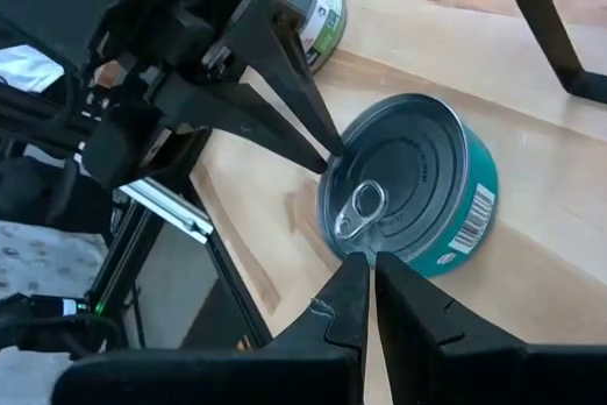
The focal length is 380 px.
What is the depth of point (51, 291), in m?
2.32
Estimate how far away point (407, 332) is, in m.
0.07
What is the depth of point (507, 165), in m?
0.17
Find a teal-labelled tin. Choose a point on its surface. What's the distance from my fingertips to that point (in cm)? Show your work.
Where the fingertips would meet: pixel (377, 272), depth ≈ 10.9 cm
Teal-labelled tin: pixel (416, 155), depth ≈ 16.6 cm
Forward = object depth − fingertip depth = 16.6 − 10.9 = 5.7 cm
Right of the fingertips ≈ 2.3 cm
Down from the fingertips ≈ -4.1 cm
Straight-line distance = √(forward² + right² + down²) = √(5.7² + 2.3² + (-4.1)²) = 7.4 cm
